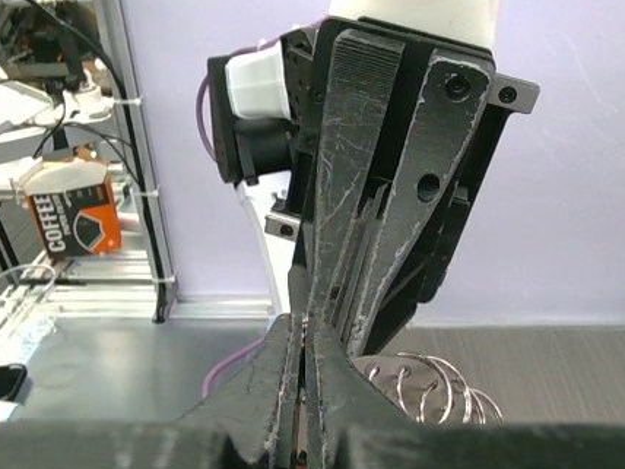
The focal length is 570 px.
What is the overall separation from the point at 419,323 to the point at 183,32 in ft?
1.709

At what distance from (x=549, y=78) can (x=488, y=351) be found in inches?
14.53

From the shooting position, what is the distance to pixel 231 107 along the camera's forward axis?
53.7 cm

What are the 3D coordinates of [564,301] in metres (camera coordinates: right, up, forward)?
(0.400, -0.107, 0.899)

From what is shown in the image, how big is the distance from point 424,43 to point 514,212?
69.3cm

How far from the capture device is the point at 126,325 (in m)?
0.862

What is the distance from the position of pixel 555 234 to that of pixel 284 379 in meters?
0.822

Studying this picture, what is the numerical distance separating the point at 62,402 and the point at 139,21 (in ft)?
1.606

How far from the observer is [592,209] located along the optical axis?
816mm

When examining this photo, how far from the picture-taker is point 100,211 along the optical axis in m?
1.018

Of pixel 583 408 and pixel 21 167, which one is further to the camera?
pixel 21 167

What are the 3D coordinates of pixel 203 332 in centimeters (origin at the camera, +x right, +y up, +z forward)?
(-16.1, -14.6, 84.2)

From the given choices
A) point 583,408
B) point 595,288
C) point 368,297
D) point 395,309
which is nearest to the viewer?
point 368,297

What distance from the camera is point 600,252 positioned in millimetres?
851

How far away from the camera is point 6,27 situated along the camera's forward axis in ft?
13.318

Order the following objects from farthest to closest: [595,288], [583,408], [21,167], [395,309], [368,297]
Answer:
[21,167]
[595,288]
[583,408]
[395,309]
[368,297]

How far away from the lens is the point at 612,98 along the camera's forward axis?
29.03 inches

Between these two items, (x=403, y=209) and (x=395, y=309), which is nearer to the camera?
(x=403, y=209)

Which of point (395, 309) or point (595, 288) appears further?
point (595, 288)

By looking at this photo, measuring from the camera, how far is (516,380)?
0.735 meters

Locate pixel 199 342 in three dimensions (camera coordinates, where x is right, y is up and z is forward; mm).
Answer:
(-164, -157, 822)

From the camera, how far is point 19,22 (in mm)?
4010

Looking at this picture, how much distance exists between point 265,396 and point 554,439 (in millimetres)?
64
